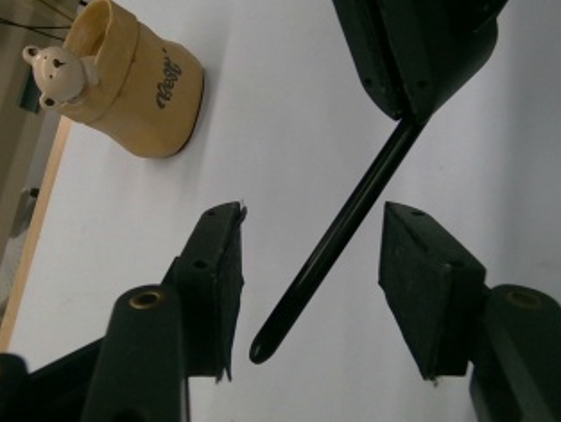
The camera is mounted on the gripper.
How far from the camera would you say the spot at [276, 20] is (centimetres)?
About 25.2 centimetres
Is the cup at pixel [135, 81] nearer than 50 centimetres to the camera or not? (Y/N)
Y
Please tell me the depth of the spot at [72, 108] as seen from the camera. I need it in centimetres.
About 22.9 centimetres
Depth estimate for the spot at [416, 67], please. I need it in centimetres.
About 8.3 centimetres
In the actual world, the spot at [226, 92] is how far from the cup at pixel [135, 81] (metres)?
About 0.060 metres
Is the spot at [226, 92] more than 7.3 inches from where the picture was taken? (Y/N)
Y
